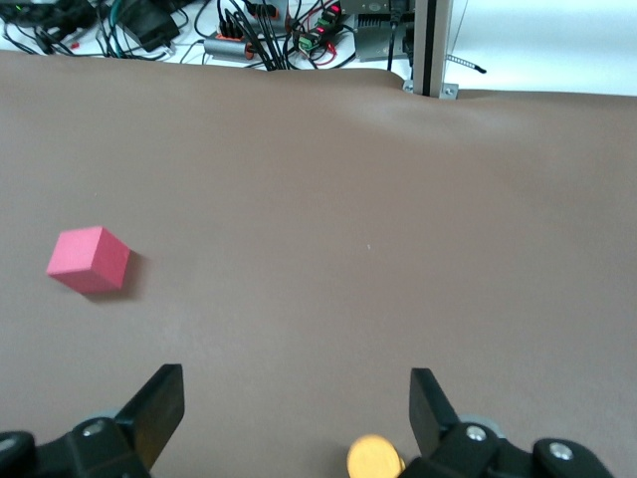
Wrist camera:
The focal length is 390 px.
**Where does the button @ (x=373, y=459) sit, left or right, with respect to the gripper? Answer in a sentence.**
Horizontally, the button @ (x=373, y=459) is offset from the gripper to the right.

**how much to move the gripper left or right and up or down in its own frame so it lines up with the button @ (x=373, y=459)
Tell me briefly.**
The gripper should go 4.8 centimetres right and 10.7 centimetres down.

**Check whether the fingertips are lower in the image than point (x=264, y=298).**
Yes.

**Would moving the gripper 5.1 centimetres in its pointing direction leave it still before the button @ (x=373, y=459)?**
Yes.

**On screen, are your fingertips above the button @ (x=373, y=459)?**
Yes.

